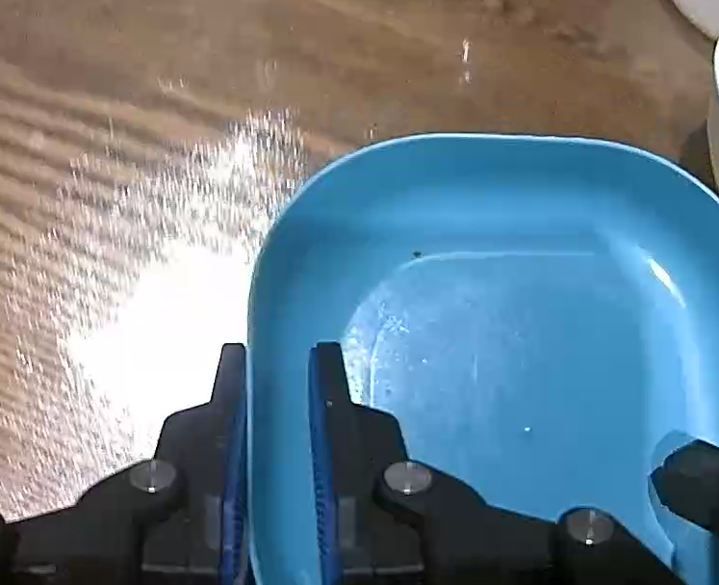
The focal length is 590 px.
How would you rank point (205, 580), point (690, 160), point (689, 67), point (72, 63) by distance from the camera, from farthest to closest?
point (689, 67), point (690, 160), point (72, 63), point (205, 580)

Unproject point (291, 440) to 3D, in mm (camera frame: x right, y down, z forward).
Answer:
(-14, 31, 120)

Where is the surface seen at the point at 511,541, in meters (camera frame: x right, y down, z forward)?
(0.021, 0.033, 0.072)

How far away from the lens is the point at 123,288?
17.6cm

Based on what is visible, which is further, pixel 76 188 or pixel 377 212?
pixel 76 188

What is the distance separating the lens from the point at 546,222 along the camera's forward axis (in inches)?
5.72

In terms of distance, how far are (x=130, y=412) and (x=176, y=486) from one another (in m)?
0.096

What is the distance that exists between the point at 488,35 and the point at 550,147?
138 millimetres

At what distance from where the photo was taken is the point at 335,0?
0.239 m

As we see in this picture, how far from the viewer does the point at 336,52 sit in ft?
0.744

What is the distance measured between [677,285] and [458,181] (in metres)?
0.066

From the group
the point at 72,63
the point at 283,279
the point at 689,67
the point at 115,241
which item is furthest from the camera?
the point at 689,67

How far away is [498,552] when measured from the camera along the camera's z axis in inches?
2.69

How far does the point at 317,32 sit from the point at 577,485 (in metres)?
0.197

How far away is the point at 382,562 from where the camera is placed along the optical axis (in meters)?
0.070

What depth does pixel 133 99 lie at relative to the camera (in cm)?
20.2

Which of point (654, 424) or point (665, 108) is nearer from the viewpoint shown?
point (654, 424)

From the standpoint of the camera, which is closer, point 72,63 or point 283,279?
point 283,279

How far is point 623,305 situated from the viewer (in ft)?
0.466

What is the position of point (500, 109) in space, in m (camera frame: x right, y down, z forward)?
(0.060, -0.073, 0.230)

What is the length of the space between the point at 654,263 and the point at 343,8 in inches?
6.84

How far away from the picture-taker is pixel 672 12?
28.9cm

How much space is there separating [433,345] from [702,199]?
0.253 ft
